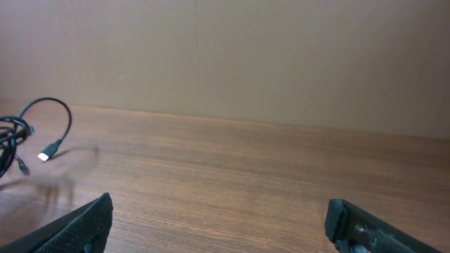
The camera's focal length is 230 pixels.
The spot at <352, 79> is 12.8 centimetres above the tabletop.
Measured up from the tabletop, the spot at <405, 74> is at 14.7 centimetres.
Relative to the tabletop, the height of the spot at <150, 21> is 24.8 centimetres.
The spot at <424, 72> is 15.3 centimetres above the tabletop.
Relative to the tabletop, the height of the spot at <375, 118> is 3.4 centimetres.
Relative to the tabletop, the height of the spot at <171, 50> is 18.1 centimetres.
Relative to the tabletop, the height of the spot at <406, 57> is 18.6 centimetres.
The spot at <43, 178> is 0.0 centimetres above the tabletop.
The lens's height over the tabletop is 25.8 centimetres.
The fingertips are 18.6 centimetres off the tabletop.
